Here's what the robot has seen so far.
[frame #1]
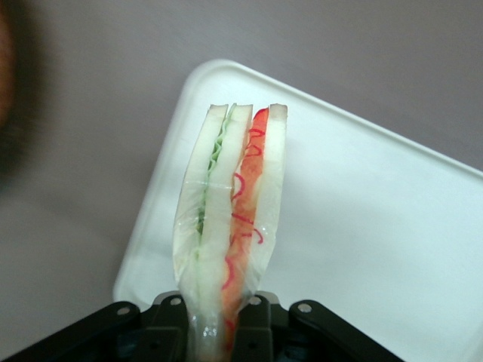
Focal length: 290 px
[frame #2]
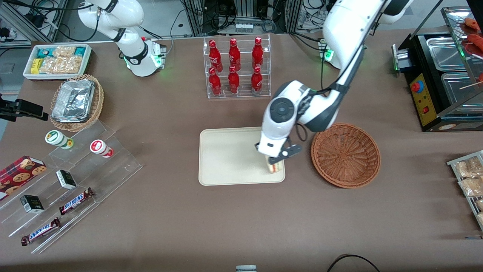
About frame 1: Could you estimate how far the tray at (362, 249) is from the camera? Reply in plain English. Roughly 28.3 centimeters from the viewpoint.
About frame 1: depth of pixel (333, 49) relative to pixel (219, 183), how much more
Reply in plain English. 11.9 centimeters.
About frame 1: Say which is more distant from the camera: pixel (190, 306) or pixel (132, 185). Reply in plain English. That's pixel (132, 185).
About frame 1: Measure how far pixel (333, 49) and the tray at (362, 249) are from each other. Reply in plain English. They're about 18.5 centimeters apart.
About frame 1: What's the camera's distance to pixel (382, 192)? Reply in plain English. Pixel (382, 192) sits about 27.1 centimeters away.
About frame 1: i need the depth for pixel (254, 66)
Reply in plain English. Looks like 24.9 centimeters.
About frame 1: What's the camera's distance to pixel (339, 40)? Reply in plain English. Roughly 24.5 centimeters from the viewpoint.
